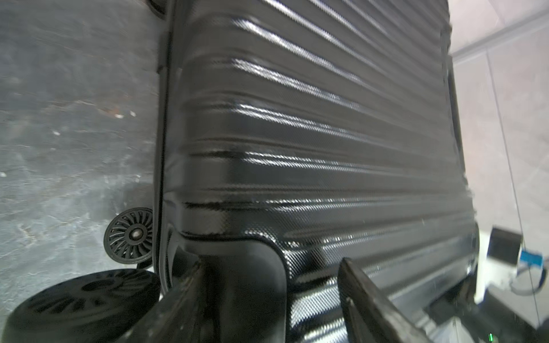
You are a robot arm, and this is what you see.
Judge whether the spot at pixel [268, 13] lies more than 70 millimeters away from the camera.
yes
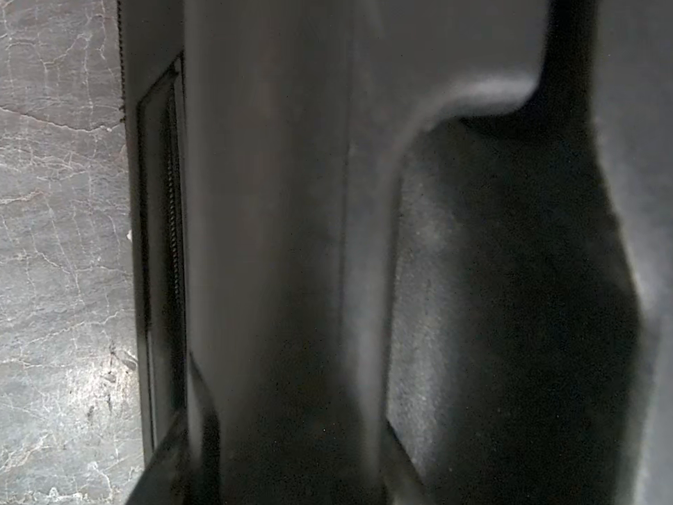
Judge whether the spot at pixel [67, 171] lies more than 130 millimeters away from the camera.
yes
